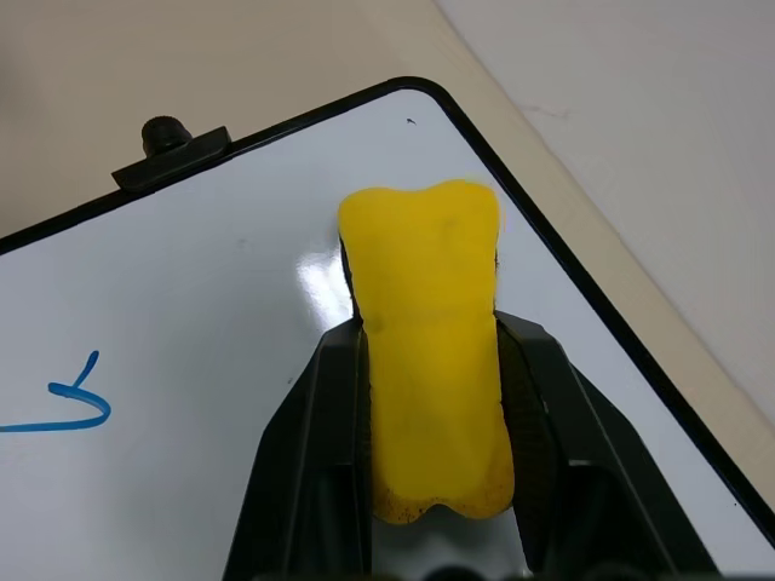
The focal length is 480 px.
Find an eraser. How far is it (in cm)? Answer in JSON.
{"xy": [431, 350], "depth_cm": 9.0}
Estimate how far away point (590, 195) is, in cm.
13.8
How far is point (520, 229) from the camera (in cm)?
12.2
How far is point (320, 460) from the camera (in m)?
0.06
